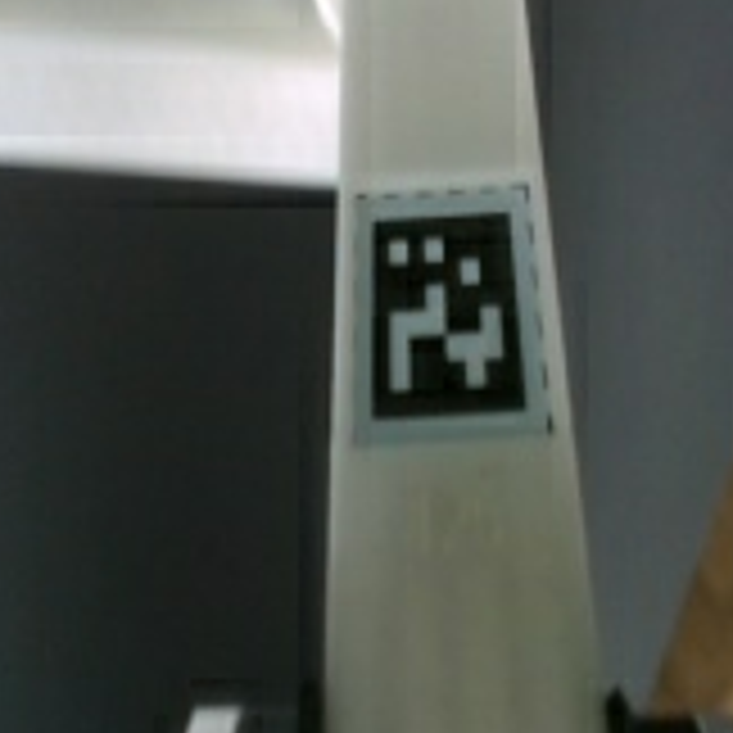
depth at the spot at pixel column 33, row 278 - 29.4 cm
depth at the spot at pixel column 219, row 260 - 29.4 cm
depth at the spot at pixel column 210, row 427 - 32.7 cm
